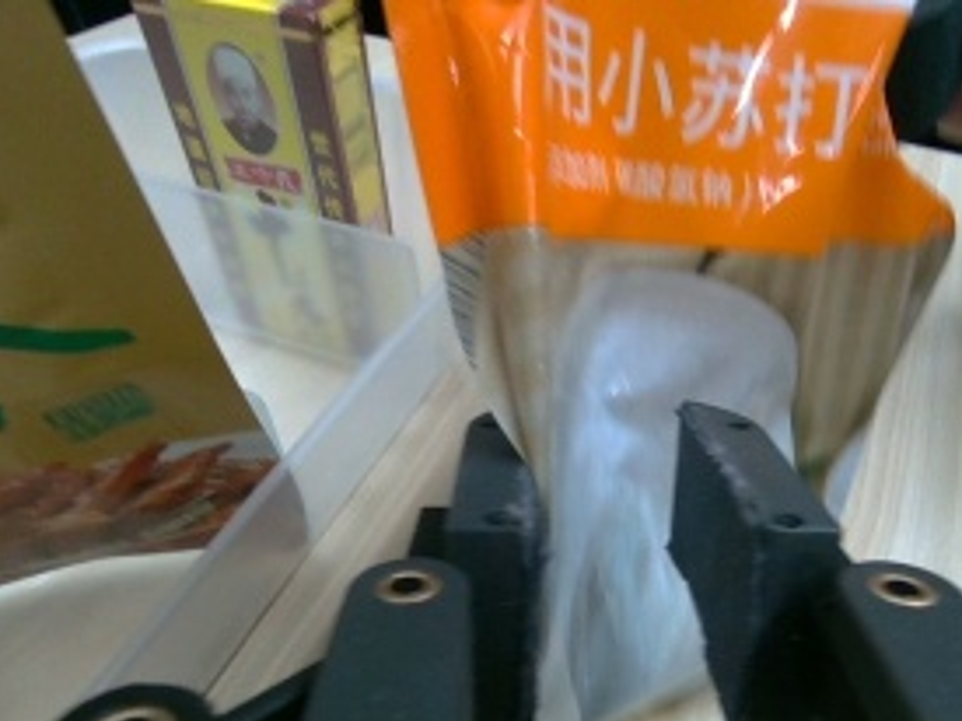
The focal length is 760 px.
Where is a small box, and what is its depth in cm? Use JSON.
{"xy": [260, 61], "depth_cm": 20.6}
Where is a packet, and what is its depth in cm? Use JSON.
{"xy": [33, 439], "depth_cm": 12.4}
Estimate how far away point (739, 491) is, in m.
0.083
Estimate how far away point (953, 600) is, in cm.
6.8
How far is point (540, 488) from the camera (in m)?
0.092
